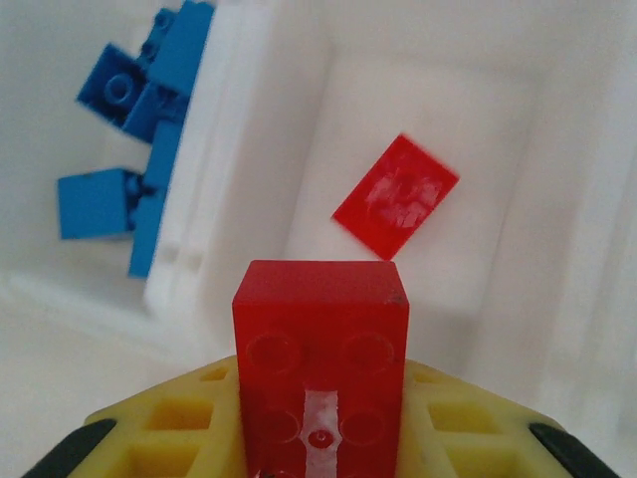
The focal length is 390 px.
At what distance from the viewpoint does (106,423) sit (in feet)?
0.21

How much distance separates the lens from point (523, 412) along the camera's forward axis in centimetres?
6.7

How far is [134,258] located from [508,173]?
0.583ft

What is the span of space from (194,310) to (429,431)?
0.293 ft

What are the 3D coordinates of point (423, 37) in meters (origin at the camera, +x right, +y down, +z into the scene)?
(0.048, -0.091, 0.175)

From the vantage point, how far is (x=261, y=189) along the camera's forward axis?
0.16m

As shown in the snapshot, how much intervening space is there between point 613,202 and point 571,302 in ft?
0.09

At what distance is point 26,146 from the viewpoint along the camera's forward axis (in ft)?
0.60

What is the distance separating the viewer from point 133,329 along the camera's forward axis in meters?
0.17

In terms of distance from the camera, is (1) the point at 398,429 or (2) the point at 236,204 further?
(2) the point at 236,204

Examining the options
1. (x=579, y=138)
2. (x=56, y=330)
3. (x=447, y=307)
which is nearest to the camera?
(x=579, y=138)

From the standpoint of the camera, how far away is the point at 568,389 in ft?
0.34

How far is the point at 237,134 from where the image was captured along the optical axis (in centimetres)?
12.9

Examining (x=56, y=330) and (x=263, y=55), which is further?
(x=56, y=330)

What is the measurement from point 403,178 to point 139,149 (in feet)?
0.49

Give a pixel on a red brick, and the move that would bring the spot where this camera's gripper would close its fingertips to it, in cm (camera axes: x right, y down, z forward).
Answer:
(320, 348), offset (-0.1, -1.3, -2.1)

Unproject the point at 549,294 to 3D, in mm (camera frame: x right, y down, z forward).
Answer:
(64, 15, 107)

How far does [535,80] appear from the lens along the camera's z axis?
0.17 meters
